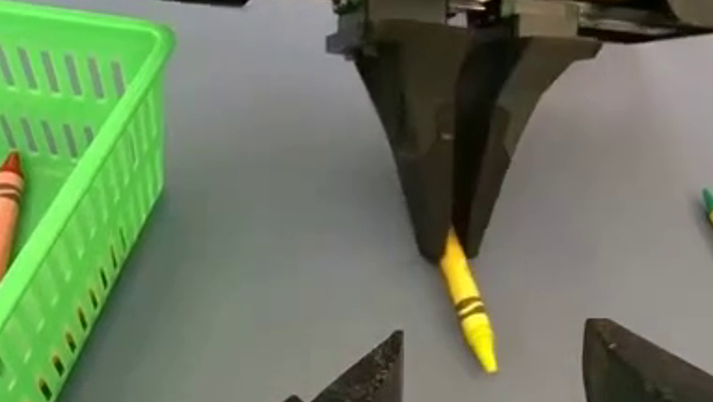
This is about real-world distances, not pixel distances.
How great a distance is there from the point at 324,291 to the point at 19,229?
3.88 inches

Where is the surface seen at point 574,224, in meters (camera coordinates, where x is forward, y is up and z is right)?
(0.220, -0.009, 0.082)

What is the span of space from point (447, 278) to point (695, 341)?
87 mm

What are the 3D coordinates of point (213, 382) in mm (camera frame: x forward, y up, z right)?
(174, -52, -40)

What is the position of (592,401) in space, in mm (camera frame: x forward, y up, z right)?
(89, -31, 37)

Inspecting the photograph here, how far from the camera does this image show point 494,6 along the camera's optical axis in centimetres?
17.7

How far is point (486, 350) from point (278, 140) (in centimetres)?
11.8

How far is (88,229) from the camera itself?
0.508 ft

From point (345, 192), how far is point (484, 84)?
6.8 cm

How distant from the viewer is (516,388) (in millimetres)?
175

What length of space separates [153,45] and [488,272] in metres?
0.126

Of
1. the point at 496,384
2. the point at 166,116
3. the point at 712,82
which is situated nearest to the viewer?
the point at 496,384

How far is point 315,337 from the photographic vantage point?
185 mm

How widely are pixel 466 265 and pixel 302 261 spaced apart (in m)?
0.055

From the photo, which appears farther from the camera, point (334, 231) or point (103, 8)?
point (103, 8)

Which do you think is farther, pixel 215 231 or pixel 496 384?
pixel 215 231

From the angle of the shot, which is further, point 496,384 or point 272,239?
point 272,239

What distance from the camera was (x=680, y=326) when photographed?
7.55 inches

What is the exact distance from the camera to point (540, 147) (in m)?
0.247

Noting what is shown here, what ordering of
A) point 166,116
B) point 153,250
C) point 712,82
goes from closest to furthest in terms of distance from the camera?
point 153,250, point 166,116, point 712,82

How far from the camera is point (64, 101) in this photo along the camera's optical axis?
20.2cm

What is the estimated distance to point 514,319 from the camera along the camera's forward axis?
191mm

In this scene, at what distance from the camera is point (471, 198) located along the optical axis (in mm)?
190
